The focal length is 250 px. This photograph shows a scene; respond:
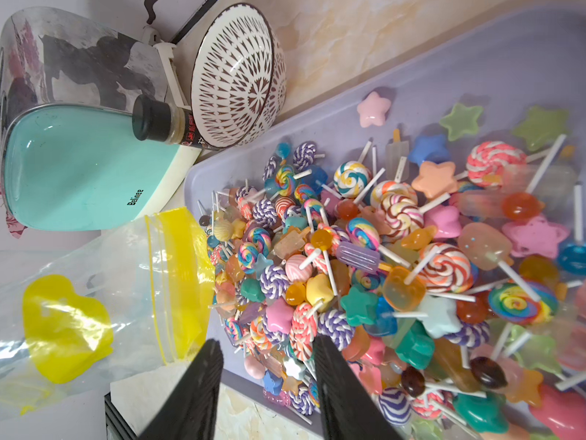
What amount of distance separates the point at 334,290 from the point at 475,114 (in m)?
0.140

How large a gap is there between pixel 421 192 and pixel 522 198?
0.048 metres

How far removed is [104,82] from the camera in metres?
0.256

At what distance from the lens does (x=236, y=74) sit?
0.265 meters

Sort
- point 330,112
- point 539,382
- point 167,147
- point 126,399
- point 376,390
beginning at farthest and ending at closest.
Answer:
point 126,399 > point 167,147 > point 330,112 > point 376,390 > point 539,382

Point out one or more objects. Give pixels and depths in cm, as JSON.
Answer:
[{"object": "candies", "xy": [381, 266], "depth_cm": 17.2}]

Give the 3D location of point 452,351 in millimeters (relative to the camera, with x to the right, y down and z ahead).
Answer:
(95, 73, 161)

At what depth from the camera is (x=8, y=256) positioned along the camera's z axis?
0.529m

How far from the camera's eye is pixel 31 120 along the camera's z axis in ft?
0.687

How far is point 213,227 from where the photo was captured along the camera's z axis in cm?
31.0

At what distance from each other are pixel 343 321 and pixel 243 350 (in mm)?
170

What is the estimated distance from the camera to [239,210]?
283 mm

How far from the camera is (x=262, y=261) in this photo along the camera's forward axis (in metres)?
0.219

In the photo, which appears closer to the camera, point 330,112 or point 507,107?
point 507,107

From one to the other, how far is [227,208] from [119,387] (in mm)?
593

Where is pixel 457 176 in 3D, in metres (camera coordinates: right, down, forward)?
(0.105, -0.027, 0.170)

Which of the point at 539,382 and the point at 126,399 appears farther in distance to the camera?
the point at 126,399

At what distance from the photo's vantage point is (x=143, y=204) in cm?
37.4
